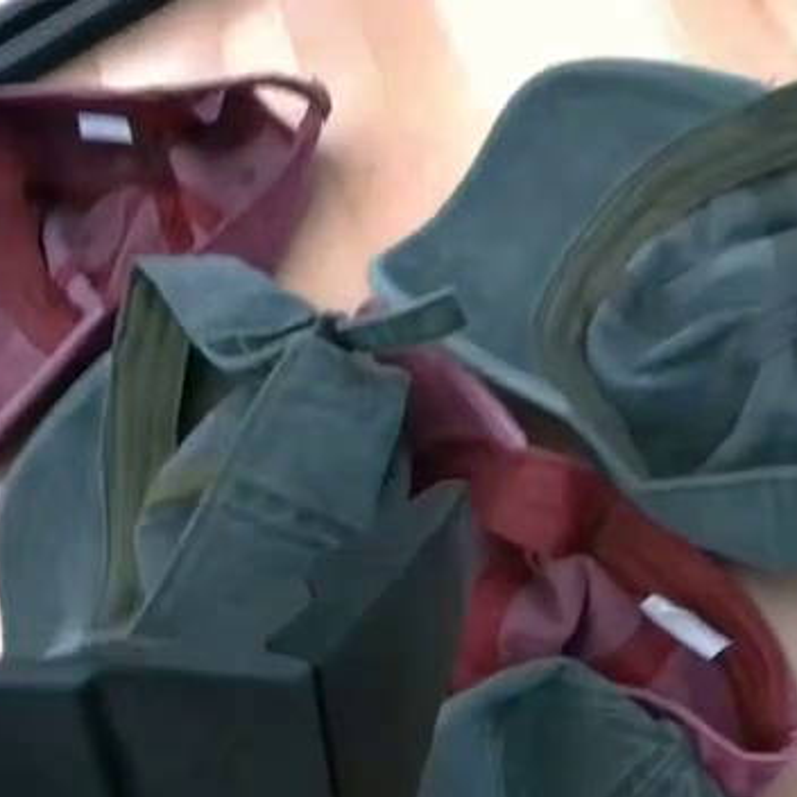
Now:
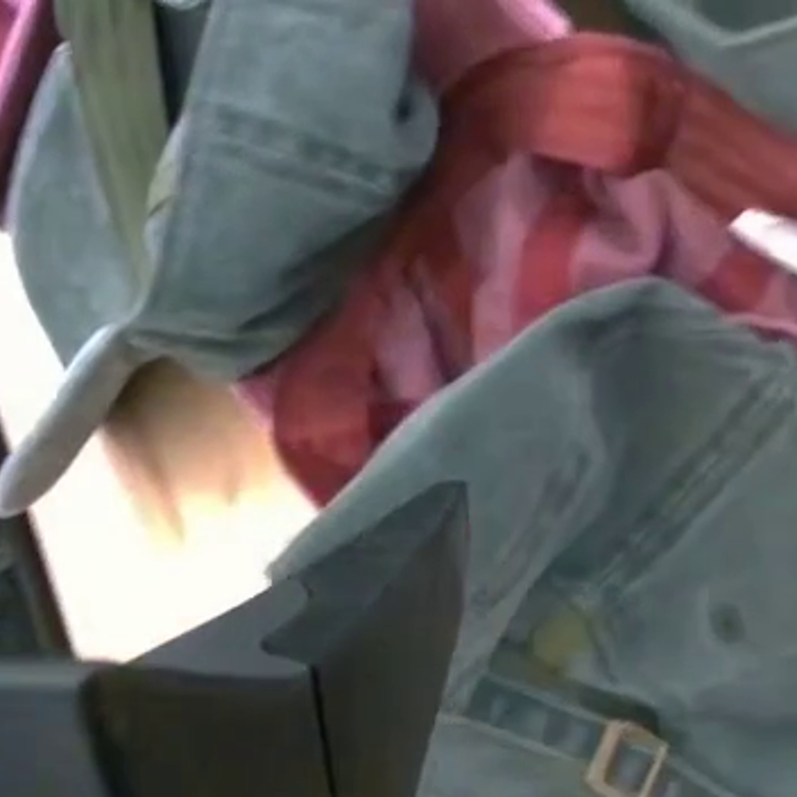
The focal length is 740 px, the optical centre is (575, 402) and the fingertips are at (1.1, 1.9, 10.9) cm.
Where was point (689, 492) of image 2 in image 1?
out of view
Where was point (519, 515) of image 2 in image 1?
out of view
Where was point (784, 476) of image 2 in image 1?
out of view
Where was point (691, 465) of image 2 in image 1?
out of view
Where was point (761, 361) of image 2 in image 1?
[649, 741]
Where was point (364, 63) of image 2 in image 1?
[362, 451]
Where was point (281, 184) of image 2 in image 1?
[275, 543]
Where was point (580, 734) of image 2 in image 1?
out of view
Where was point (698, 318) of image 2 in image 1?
[600, 696]
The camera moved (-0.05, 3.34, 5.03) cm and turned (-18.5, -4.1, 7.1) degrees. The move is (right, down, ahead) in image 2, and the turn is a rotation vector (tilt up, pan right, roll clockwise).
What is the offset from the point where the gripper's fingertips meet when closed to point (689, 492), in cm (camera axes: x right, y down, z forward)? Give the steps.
Same point in image 1: out of view, so can't triangulate
Depth by eye: about 20.4 cm
Right of the camera = (x - centre x) * depth / focal length = (689 - 575) * 20.4 / 740 = 3.1 cm
Down from the camera = (y - centre y) * depth / focal length = (492 - 402) * 20.4 / 740 = 2.5 cm
From the fingertips = (right, down, depth) - fingertips = (3.1, 2.5, 20.4) - (1.1, 1.9, 10.9) = (2.0, 0.6, 9.5) cm
Between the fingers? no
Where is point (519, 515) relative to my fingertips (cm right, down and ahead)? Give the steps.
Same point in image 1: out of view, so can't triangulate
Depth by eye: about 16.4 cm
Right of the camera = (x - centre x) * depth / focal length = (519 - 575) * 16.4 / 740 = -1.2 cm
Down from the camera = (y - centre y) * depth / focal length = (515 - 402) * 16.4 / 740 = 2.5 cm
From the fingertips = (right, down, depth) - fingertips = (-1.2, 2.5, 16.4) - (1.1, 1.9, 10.9) = (-2.3, 0.6, 5.5) cm
Between the fingers? no
